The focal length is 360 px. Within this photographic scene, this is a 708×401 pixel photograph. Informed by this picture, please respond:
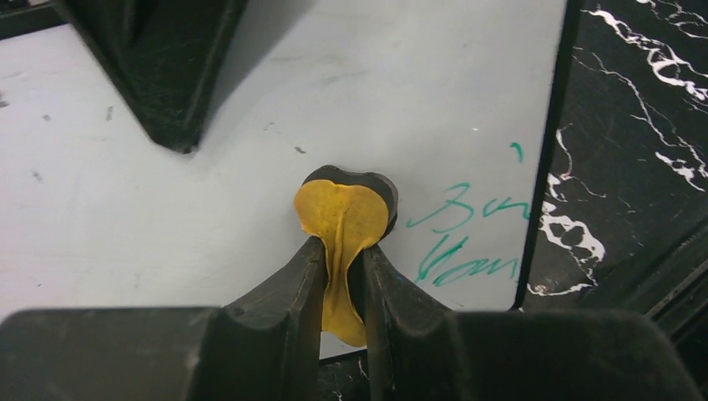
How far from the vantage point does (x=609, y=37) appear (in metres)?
0.282

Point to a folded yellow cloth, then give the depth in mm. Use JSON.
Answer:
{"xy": [344, 213], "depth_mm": 122}

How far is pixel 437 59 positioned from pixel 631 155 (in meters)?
0.219

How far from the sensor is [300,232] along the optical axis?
0.157m

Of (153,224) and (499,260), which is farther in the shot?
(499,260)

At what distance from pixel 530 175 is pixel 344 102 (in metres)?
0.088

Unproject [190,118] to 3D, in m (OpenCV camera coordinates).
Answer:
(-0.048, -0.026, 0.110)

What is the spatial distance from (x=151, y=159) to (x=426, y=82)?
0.099 metres

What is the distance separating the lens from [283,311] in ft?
0.249

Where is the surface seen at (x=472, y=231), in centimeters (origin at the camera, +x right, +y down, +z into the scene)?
(6.0, 1.3, 17.2)

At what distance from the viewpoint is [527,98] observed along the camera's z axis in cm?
13.0

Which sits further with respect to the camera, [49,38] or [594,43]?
[594,43]

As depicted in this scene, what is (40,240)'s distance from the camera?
0.462 feet

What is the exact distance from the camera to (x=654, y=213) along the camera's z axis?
0.239 meters

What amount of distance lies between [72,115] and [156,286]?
0.085 m

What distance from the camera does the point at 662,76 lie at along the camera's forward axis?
0.268 meters

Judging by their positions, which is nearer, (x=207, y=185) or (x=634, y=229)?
(x=207, y=185)

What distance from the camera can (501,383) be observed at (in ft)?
0.095
